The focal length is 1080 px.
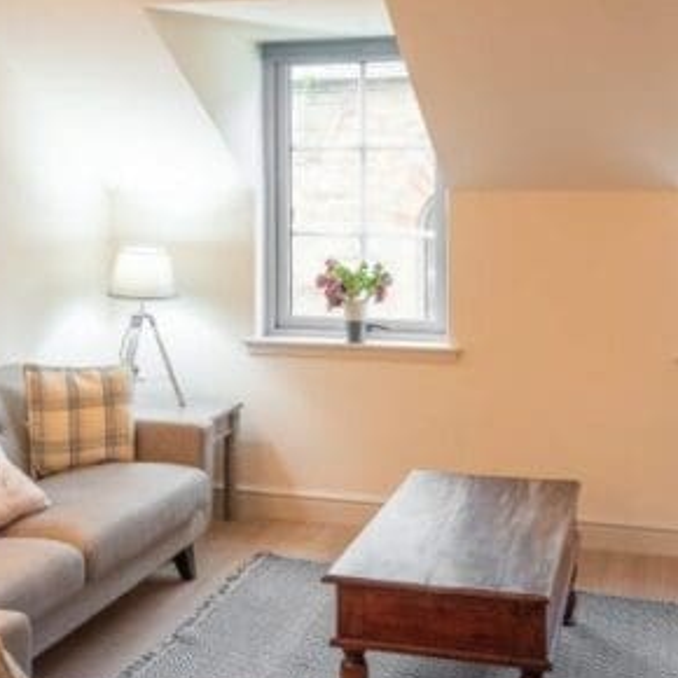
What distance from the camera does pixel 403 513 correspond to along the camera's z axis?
128 inches

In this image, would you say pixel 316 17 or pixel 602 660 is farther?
pixel 316 17

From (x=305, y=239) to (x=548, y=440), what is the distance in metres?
1.38

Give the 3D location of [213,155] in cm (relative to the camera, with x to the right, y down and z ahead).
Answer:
(-53, -78, 454)

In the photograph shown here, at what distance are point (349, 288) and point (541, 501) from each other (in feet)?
4.95

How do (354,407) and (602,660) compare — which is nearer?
(602,660)

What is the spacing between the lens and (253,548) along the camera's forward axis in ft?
14.3

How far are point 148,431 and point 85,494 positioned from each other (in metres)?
0.54

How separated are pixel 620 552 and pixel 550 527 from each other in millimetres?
1311

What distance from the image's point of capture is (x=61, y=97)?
14.2 feet

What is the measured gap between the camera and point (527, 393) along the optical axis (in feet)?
14.4

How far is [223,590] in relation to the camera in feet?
12.9

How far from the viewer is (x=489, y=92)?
3.80 m

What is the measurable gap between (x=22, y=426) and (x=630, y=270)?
2340 millimetres

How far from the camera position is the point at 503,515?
3.22 m

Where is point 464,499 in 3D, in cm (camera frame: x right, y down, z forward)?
(38, 48, 338)

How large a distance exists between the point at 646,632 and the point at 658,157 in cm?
164

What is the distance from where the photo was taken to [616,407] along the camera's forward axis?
4280mm

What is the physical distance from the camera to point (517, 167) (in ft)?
13.6

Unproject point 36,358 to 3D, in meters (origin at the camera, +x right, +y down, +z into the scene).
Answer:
(-1.23, 0.08, 4.44)

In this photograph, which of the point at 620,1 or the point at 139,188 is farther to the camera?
the point at 139,188
